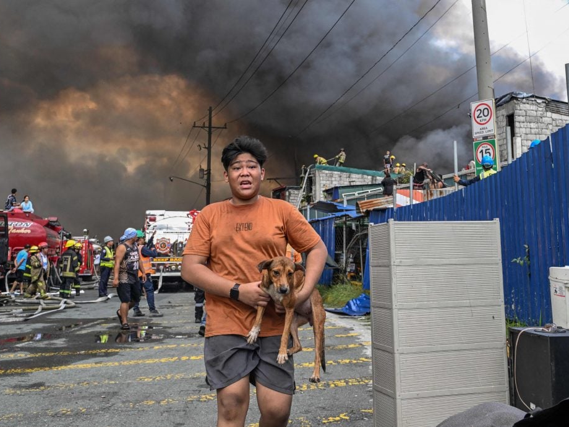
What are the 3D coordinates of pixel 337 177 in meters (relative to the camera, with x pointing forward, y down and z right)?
(35.88, -2.36, 3.55)

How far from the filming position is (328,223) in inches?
691

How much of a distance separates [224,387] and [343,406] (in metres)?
2.76

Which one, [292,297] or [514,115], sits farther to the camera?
[514,115]

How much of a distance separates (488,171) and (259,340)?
8.66 m

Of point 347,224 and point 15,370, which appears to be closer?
point 15,370

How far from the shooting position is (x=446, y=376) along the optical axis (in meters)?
3.95

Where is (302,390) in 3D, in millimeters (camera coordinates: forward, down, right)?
(5807, 1910, 196)

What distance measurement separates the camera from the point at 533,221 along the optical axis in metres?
7.54

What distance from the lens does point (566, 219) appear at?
265 inches

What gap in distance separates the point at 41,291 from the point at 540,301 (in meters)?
16.7

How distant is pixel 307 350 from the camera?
8.09m

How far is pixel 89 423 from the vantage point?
4.68 metres

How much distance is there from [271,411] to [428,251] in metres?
1.84

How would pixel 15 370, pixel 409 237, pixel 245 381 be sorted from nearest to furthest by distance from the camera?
pixel 245 381 < pixel 409 237 < pixel 15 370

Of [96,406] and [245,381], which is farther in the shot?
[96,406]

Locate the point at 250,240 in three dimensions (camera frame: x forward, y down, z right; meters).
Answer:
(2.94, 0.15, -0.19)

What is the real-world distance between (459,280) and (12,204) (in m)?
24.5

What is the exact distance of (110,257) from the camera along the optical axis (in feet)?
61.0

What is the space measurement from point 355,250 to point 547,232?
931 cm

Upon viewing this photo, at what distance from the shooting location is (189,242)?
3.01 m

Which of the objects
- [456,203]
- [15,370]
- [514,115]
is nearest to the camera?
[15,370]

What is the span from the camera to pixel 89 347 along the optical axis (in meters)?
8.77
